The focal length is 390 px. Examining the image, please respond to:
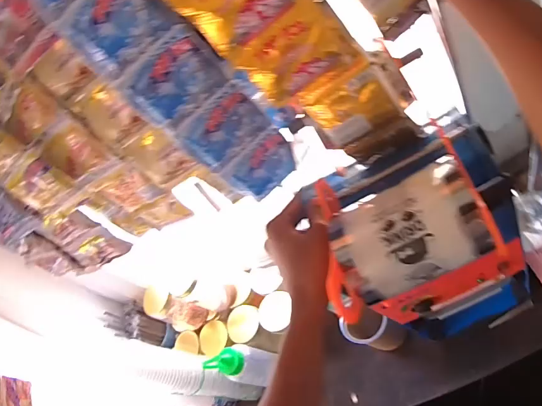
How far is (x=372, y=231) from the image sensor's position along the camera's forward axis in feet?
1.063

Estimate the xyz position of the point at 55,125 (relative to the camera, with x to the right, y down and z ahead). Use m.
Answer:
(-0.257, -0.080, 0.402)

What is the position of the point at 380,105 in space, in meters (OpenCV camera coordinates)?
(0.122, -0.109, 0.416)

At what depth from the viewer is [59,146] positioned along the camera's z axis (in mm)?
431

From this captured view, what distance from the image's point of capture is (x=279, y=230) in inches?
15.83

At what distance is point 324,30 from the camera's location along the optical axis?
0.343 metres

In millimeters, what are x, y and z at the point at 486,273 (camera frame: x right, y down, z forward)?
(261, 96, 426)

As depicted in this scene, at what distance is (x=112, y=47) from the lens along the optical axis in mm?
325

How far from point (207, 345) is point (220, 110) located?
61.8cm

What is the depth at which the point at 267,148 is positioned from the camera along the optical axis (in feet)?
1.601

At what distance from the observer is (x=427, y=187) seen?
310 mm

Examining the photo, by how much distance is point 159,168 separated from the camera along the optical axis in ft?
1.571

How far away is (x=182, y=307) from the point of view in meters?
0.893
